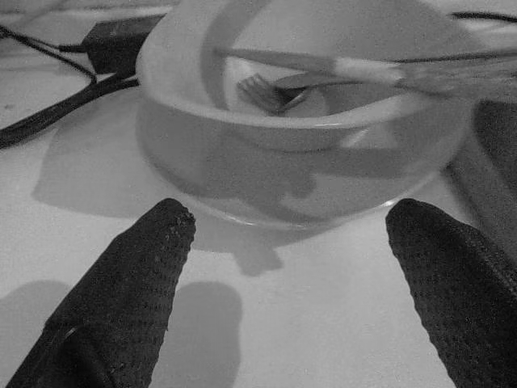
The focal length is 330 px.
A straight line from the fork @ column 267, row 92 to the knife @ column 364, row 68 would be 9.1 cm long.
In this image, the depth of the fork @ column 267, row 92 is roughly 21.8 cm.
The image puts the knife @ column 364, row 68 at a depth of 13.8 cm.
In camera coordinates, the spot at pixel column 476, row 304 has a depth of 6.3 cm.
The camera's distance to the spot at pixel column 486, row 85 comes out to 10.8 cm.
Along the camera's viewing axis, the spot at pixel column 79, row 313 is 5.7 cm out.
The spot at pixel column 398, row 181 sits 16.3 cm from the camera.
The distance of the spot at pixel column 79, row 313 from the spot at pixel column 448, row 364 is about 7.7 cm.
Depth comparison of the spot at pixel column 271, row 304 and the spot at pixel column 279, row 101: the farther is the spot at pixel column 279, row 101.
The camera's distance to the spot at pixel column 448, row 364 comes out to 7.2 cm.
